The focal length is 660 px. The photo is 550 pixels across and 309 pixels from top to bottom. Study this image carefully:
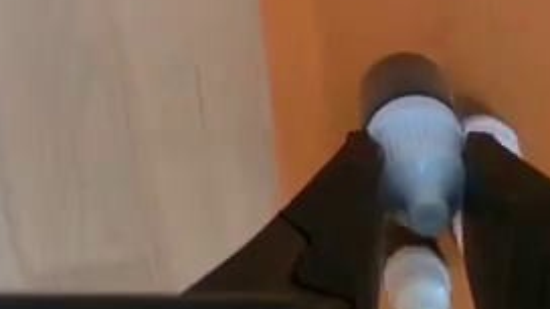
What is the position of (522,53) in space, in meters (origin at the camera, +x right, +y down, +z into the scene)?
(0.076, -0.031, 0.192)

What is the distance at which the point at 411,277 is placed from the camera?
0.512 feet

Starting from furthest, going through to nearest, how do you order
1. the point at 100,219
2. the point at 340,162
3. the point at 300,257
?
the point at 100,219, the point at 340,162, the point at 300,257

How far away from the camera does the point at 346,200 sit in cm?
8.1

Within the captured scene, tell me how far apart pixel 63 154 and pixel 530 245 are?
0.170 m

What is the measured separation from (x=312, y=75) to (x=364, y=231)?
5.00 inches

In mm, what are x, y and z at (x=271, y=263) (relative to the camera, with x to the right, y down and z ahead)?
(0, 11, 68)

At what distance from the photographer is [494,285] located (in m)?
0.085

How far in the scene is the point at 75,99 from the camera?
208 mm

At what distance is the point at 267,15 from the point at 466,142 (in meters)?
0.108

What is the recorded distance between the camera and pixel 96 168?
21.3 centimetres

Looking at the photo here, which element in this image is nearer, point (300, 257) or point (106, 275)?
point (300, 257)

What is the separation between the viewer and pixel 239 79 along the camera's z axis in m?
0.202

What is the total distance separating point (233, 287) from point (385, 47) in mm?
145

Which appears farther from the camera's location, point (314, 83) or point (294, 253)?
point (314, 83)

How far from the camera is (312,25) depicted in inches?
7.71

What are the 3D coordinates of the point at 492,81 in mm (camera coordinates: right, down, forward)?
(67, -22, 196)

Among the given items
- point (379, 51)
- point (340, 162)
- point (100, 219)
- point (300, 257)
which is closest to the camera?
point (300, 257)

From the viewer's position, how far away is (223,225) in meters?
0.215

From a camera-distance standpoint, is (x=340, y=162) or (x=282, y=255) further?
(x=340, y=162)

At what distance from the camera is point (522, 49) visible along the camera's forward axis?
7.56 inches

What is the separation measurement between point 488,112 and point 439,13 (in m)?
0.035
